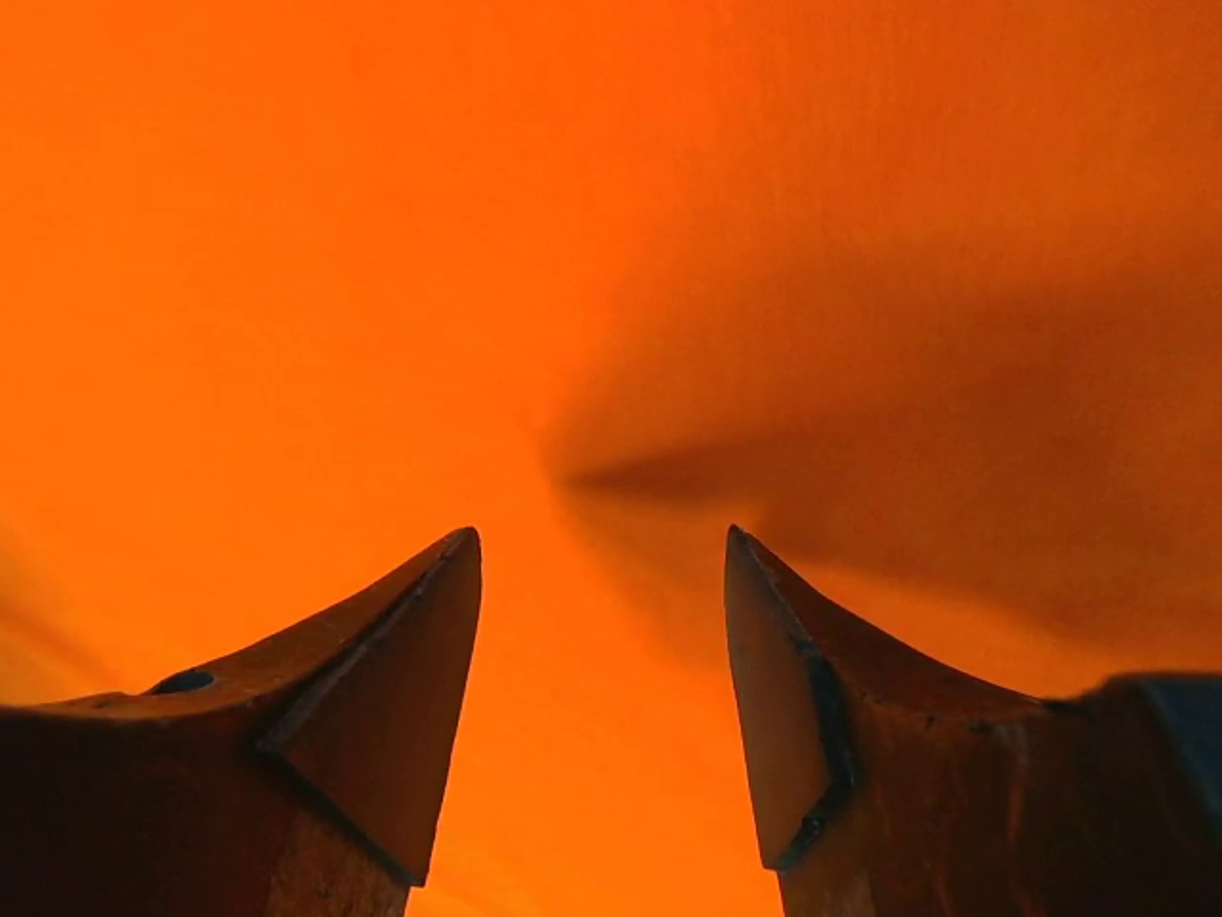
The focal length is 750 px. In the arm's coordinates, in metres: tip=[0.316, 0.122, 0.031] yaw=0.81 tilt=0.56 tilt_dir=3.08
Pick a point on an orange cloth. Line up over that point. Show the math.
Orange cloth: pixel (600, 281)
Where the gripper would land: (631, 508)
Offset right in the image ≈ -0.007 m
Offset up in the image ≈ 0.049 m
Image right, in the arm's axes = (cos(yaw), sin(yaw)) = (cos(0.81), sin(0.81)) = (0.689, 0.724)
Image up, in the arm's axes = (-sin(yaw), cos(yaw)) = (-0.724, 0.689)
Move = offset right × image right + offset up × image up = -0.007 × (0.689, 0.724) + 0.049 × (-0.724, 0.689) = (-0.040, 0.029) m
Target = tip + move = (0.316, 0.122) + (-0.040, 0.029) = (0.276, 0.151) m
Length of the move = √((-0.040)² + 0.029²) = 0.049 m
Already lined up (within 0.02 m)? 0.049 ≥ 0.02, so no
